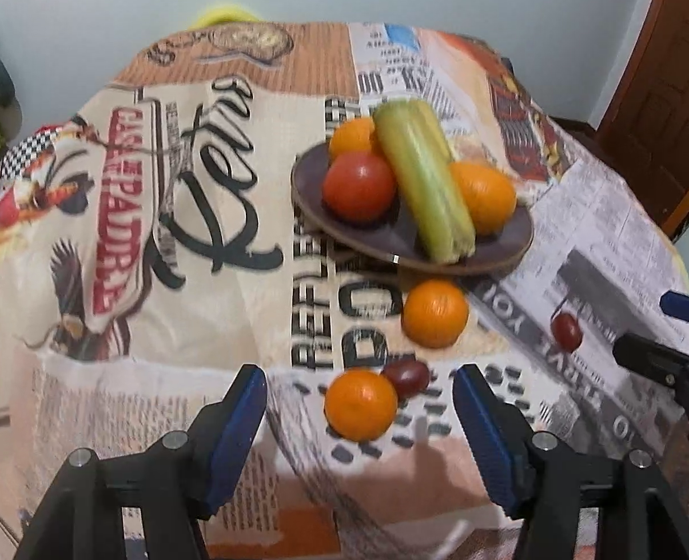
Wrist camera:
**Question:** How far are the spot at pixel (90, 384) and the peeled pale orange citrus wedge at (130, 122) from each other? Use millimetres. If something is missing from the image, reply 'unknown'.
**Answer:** unknown

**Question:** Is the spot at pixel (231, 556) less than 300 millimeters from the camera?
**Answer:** yes

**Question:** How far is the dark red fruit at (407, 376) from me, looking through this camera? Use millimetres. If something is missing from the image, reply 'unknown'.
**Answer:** 171 millimeters

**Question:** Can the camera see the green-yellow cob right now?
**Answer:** yes

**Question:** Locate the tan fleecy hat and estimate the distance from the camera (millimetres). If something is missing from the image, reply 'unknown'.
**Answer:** unknown

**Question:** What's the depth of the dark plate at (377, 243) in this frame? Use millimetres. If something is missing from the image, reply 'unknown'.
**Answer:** 222 millimeters

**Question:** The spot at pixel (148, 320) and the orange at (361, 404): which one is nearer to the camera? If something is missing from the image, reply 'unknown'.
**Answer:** the orange at (361, 404)

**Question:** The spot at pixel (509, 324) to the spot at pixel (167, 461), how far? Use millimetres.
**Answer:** 208 millimeters

